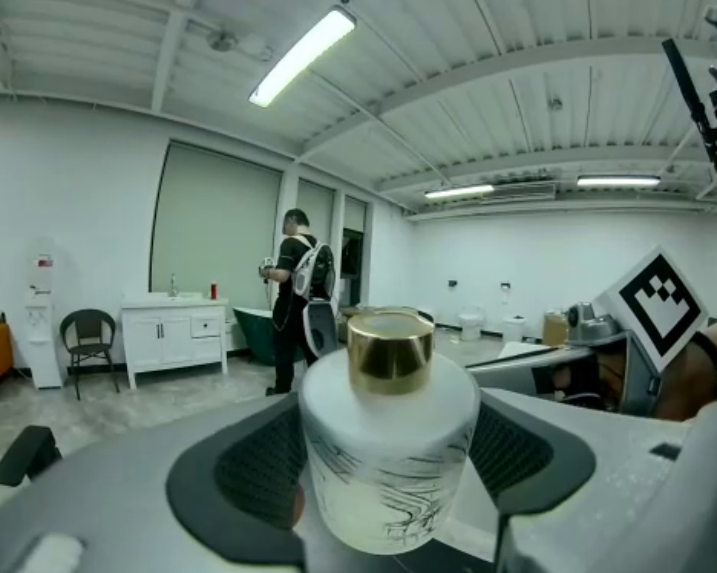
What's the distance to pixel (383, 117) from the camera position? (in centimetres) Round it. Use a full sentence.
From the lens, pixel (383, 117) is about 206 cm away.
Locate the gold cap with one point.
(389, 348)
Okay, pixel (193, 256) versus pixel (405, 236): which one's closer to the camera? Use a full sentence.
Of pixel (193, 256) and pixel (405, 236), the camera is closer to pixel (193, 256).
